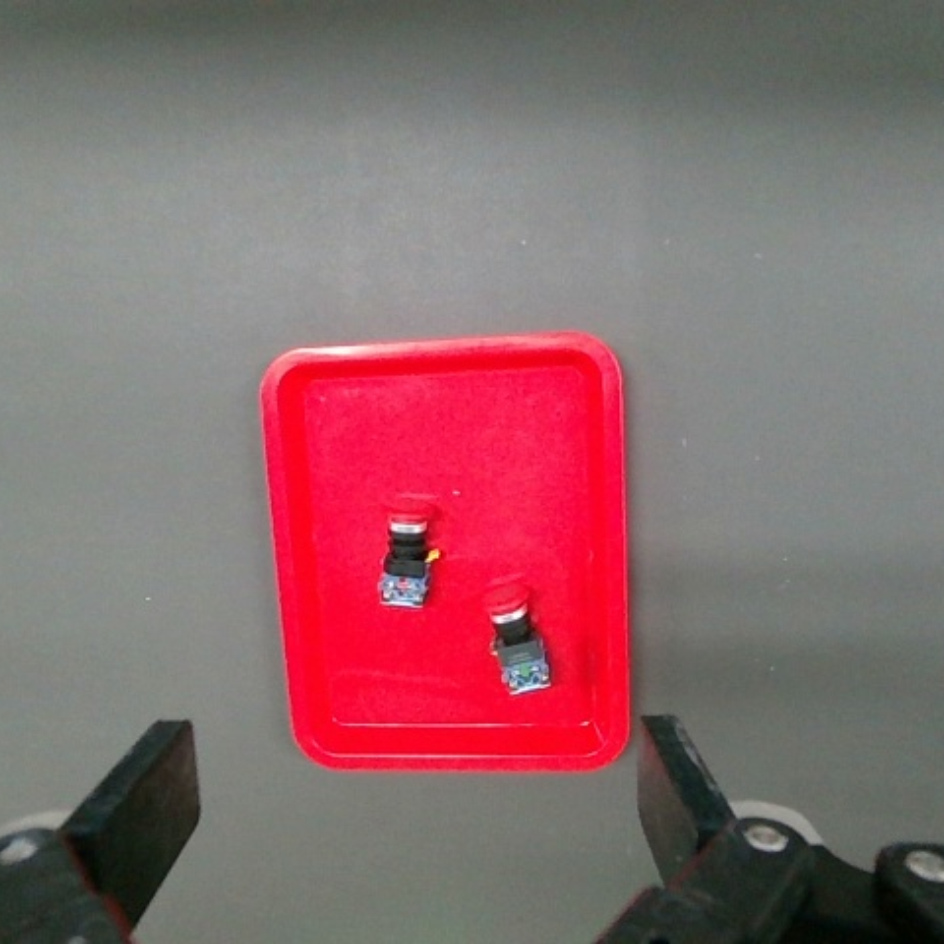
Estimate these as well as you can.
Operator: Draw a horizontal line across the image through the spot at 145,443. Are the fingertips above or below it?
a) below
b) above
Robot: a
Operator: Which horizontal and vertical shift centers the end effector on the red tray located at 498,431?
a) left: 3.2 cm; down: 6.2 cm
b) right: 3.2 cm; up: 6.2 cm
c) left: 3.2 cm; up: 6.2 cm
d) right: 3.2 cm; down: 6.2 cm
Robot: b
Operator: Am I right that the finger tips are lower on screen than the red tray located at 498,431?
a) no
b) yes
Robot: b
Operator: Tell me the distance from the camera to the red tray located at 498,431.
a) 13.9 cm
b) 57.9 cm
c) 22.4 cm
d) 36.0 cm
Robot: b
